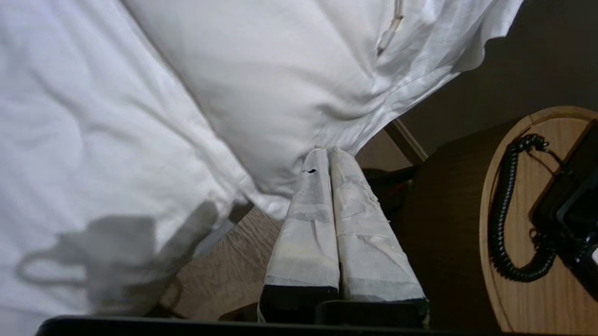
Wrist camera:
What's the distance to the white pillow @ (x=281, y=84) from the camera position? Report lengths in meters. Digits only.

0.265

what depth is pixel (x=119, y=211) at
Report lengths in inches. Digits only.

10.3

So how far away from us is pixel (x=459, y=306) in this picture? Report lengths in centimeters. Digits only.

39.5

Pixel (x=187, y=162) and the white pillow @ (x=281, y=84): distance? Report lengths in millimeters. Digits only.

115

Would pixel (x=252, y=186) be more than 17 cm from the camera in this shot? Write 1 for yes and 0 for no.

1

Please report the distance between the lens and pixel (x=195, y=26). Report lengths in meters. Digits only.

0.251

